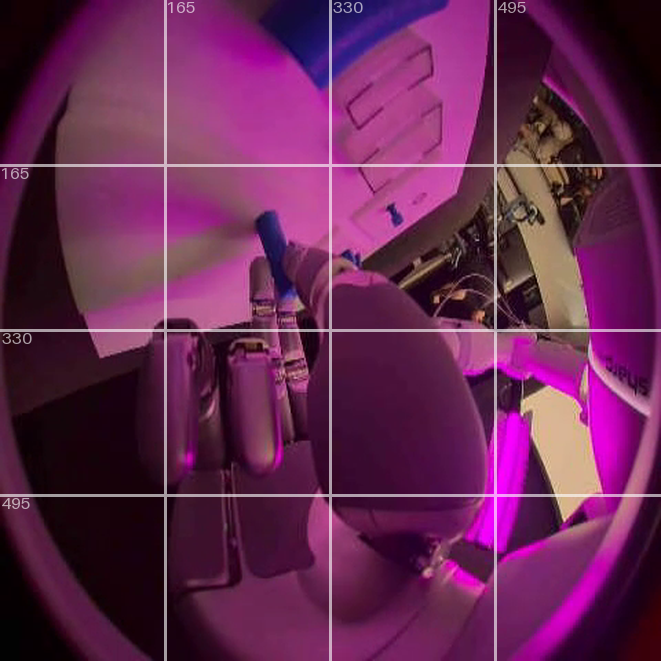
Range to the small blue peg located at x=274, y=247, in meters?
0.116
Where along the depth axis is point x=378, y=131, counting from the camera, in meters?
0.085
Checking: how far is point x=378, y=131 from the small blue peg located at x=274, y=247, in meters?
0.090
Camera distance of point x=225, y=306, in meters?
0.214
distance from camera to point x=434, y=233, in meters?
0.416
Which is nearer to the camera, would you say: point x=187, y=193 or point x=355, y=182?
point x=187, y=193
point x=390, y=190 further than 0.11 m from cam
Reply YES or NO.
YES
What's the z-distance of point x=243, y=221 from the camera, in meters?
0.116
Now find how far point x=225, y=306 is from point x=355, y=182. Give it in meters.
0.189
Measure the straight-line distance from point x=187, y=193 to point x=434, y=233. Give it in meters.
0.519
